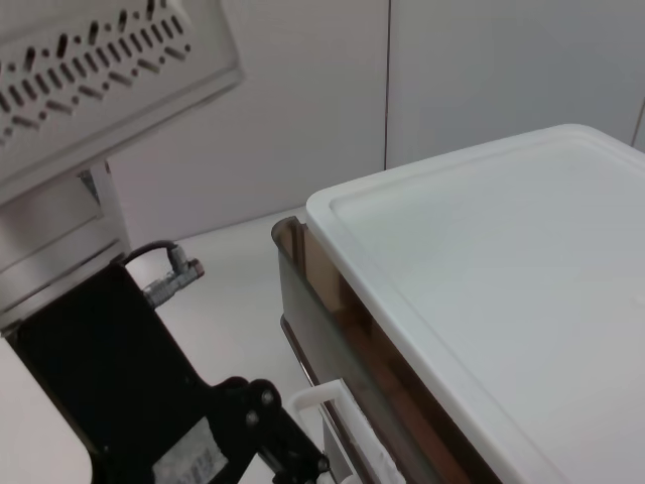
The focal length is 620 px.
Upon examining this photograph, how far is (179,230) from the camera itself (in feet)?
2.565

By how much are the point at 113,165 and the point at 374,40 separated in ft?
1.057

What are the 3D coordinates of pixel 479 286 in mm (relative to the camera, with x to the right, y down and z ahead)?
(89, 26, 323)

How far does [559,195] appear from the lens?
1.253 ft

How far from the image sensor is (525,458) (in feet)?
0.800

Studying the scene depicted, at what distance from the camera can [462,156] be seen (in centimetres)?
42.5

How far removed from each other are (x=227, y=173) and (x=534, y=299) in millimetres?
495

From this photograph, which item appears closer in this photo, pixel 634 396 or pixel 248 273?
pixel 634 396

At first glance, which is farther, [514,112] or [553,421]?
[514,112]

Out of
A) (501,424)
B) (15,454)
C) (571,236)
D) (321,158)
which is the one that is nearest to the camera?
(501,424)

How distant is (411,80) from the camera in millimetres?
731

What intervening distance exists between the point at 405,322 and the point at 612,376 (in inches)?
3.64

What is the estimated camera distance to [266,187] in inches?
30.96

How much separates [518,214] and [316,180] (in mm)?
458

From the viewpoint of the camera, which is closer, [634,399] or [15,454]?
[634,399]

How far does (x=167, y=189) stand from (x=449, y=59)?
1.148ft

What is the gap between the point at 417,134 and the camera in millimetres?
769

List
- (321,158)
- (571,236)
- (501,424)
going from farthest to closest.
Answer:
(321,158)
(571,236)
(501,424)

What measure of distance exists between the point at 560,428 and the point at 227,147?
0.540m

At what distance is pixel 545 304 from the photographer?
313 millimetres

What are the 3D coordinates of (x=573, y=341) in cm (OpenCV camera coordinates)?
(12.5, 4.9, 29.4)

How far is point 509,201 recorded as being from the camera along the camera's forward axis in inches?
14.91

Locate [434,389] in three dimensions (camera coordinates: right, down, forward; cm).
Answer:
(5.7, 6.8, 27.9)
